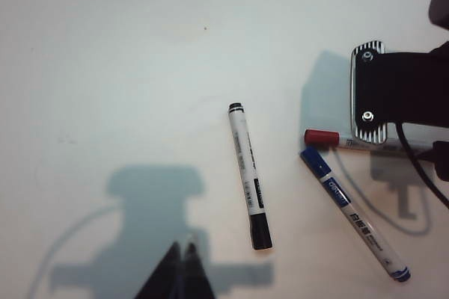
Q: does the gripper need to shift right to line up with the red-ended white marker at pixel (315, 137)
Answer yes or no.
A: yes
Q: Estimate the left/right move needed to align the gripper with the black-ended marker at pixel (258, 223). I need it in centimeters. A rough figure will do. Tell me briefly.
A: Roughly 5 centimetres to the right.
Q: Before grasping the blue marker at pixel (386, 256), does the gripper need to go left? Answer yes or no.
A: no
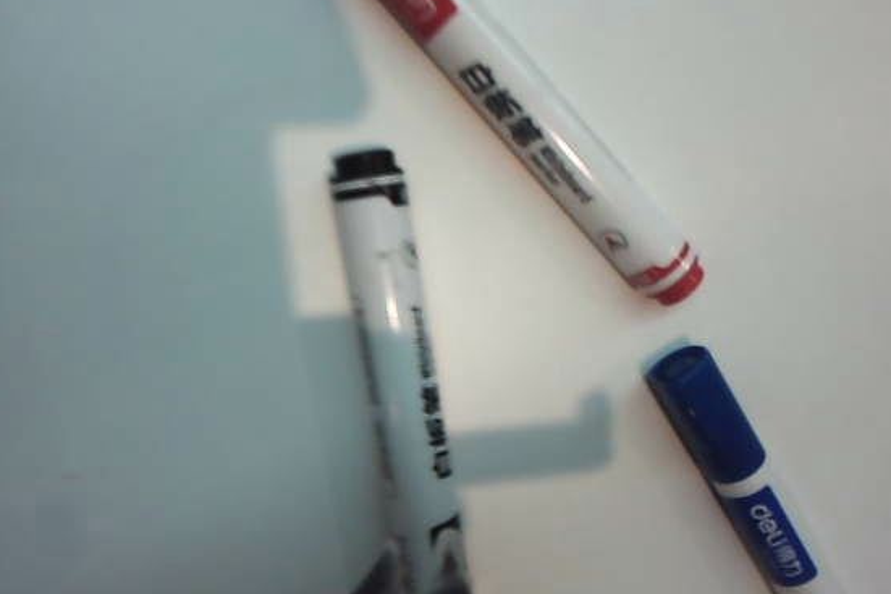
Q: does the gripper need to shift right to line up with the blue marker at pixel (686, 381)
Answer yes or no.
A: yes
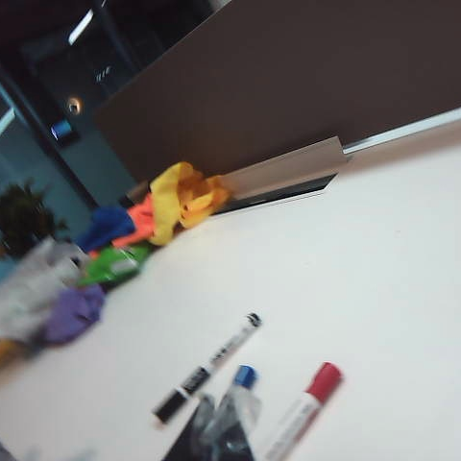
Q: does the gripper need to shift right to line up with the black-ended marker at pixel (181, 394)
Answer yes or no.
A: no
